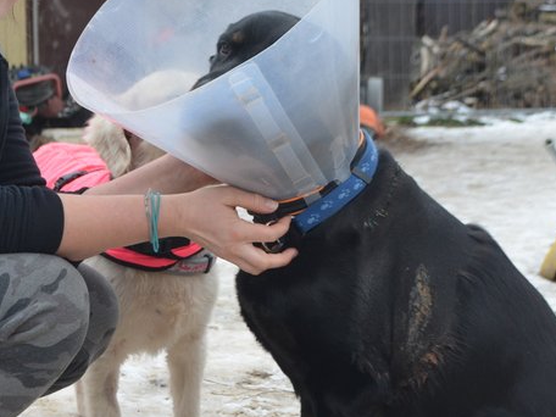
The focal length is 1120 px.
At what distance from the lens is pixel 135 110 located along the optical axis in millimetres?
2299

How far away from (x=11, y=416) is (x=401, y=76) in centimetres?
1008

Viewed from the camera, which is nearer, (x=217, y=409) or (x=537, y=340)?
(x=537, y=340)

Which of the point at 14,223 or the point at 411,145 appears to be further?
the point at 411,145

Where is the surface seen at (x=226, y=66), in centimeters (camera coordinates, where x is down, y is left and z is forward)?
(-29, 11, 229)

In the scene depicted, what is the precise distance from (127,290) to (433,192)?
15.9ft

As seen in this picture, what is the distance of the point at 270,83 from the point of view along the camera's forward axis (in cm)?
200

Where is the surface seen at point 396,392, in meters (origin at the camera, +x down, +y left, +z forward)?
(0.37, -0.24, 2.31)

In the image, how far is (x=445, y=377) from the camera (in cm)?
231

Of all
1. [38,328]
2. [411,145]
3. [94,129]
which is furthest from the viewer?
[411,145]

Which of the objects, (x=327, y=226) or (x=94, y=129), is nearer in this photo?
(x=327, y=226)

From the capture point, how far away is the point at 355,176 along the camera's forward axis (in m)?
2.31

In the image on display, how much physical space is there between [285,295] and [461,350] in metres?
0.38

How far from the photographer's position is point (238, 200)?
2216mm

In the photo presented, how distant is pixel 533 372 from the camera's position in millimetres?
2320

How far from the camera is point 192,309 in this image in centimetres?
305

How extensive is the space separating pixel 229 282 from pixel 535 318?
2.97m

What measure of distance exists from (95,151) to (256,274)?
0.97 m

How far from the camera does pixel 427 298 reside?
2.34 m

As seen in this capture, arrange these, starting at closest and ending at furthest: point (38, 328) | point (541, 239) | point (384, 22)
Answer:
point (38, 328) → point (541, 239) → point (384, 22)

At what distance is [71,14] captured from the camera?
1002cm

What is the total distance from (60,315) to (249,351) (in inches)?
81.8

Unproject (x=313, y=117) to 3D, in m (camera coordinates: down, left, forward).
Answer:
(-0.17, -0.07, 2.10)
